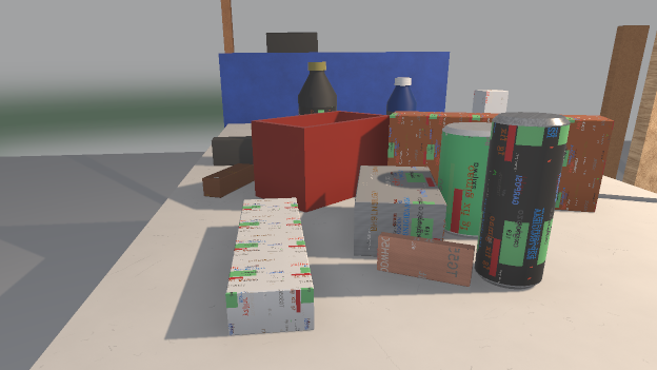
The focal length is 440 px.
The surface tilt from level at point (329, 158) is 90°.
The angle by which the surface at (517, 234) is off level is 90°.
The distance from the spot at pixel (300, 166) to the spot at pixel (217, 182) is 13 cm.
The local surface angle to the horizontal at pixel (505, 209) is 90°.
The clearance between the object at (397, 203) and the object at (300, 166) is 3 cm.
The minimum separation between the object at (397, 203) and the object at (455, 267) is 2 cm.
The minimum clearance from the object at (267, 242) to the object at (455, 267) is 6 cm.
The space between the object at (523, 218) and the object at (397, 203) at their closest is 3 cm.
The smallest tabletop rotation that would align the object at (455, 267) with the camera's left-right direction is 23°.
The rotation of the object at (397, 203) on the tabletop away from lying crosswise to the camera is 84°.
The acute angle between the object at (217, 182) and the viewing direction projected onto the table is 19°.
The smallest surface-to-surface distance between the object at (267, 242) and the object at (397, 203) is 5 cm.
